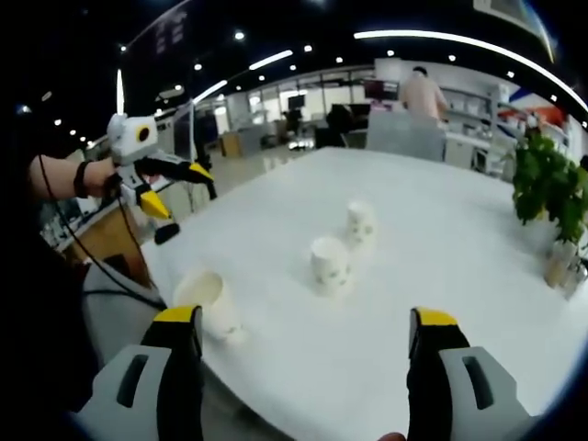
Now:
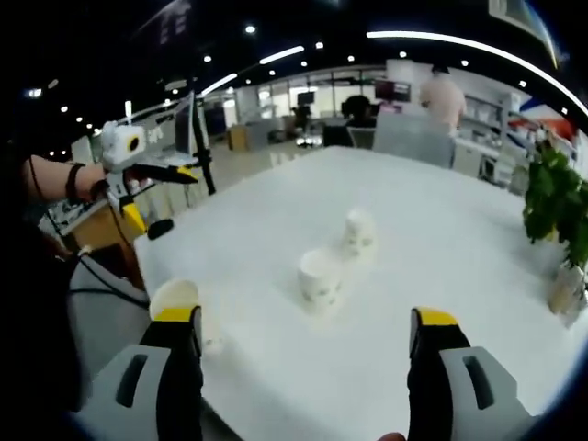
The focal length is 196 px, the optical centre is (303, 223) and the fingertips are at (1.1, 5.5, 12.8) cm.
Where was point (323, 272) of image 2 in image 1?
[333, 254]
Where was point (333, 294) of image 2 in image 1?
[343, 276]
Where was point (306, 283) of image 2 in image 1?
[318, 266]
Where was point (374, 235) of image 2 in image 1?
[375, 224]
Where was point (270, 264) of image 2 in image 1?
[280, 255]
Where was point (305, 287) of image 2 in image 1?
[317, 269]
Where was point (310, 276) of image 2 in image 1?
[323, 258]
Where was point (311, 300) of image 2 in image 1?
[323, 283]
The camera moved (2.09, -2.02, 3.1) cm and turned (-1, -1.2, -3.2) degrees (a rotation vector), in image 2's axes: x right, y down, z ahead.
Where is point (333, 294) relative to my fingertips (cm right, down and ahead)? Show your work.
In image 1: (343, 276)
Lens distortion: too large to triangulate
Estimated depth ≈ 24.8 cm
Right of the camera ≈ 3.9 cm
Down from the camera ≈ 9.5 cm
From the fingertips = (right, down, depth) − fingertips = (3.9, 9.5, 24.8) − (1.1, 5.5, 12.8) = (2.8, 4.0, 12.0) cm
Between the fingers? no
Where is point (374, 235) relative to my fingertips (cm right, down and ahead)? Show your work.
In image 1: (375, 224)
Lens distortion: too large to triangulate
Estimated depth ≈ 32.8 cm
Right of the camera ≈ 12.4 cm
Down from the camera ≈ 2.1 cm
From the fingertips = (right, down, depth) − fingertips = (12.4, 2.1, 32.8) − (1.1, 5.5, 12.8) = (11.3, -3.4, 20.0) cm
Between the fingers? no
